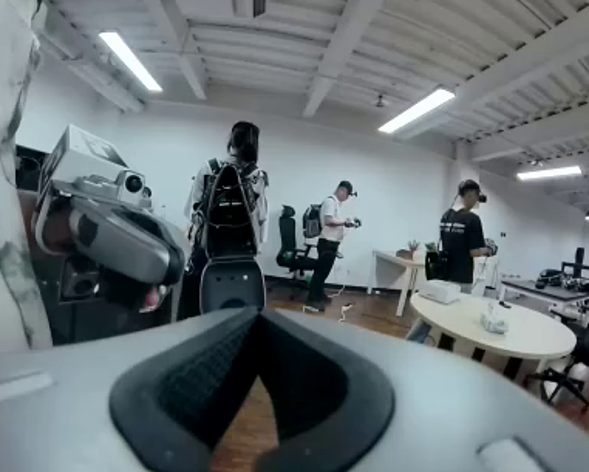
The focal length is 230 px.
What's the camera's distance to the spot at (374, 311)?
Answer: 123.8 inches
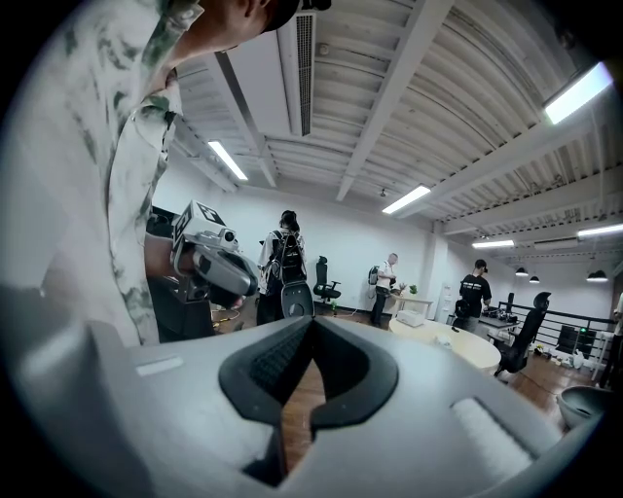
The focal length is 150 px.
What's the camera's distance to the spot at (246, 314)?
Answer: 85.8 inches
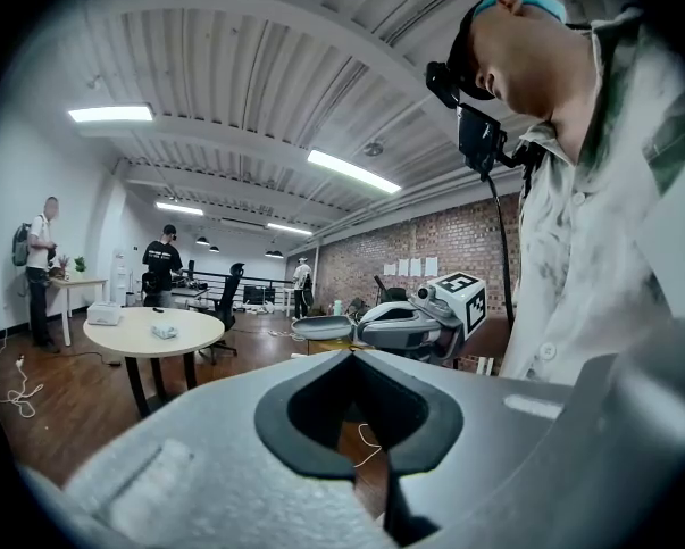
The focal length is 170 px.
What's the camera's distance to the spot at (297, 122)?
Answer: 63.8 inches
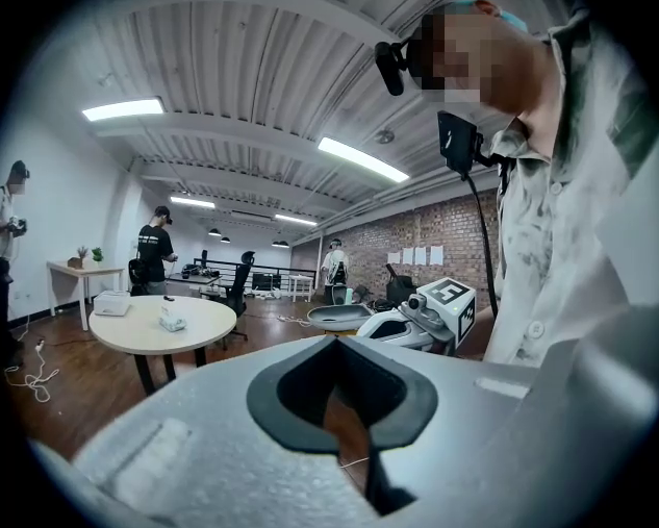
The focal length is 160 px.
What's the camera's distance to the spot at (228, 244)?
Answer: 198.0 inches
